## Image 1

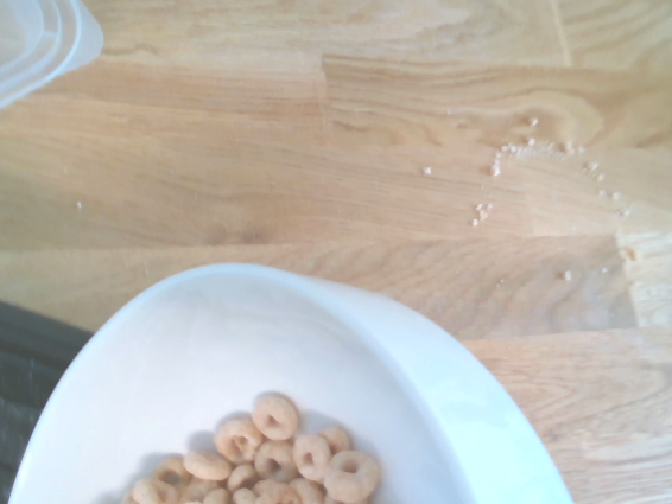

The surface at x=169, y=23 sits 34 cm from the camera.
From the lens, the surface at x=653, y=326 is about 37 cm away.
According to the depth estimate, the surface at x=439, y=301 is 34 cm from the camera.
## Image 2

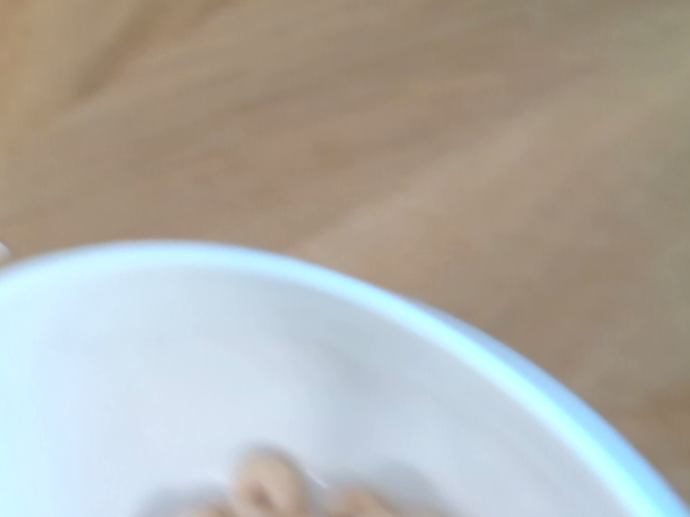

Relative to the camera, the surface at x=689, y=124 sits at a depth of 19 cm.
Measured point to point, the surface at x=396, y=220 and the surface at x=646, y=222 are 4 cm apart.
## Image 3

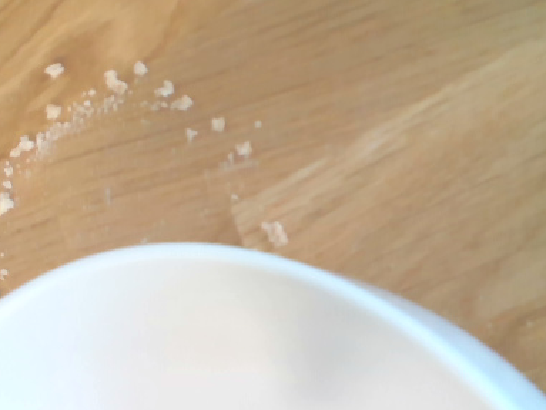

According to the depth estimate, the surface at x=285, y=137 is 22 cm from the camera.
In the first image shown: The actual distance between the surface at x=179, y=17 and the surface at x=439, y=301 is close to 18 cm.
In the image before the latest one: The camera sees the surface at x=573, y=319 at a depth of 19 cm.
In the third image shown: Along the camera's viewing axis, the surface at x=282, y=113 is 22 cm out.
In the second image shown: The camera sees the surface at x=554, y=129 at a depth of 20 cm.
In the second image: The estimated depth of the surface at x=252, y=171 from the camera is 22 cm.
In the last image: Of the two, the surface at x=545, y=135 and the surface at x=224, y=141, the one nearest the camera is the surface at x=545, y=135.
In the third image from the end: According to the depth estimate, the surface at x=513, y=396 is 34 cm from the camera.
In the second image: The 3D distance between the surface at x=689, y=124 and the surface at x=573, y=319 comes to 4 cm.
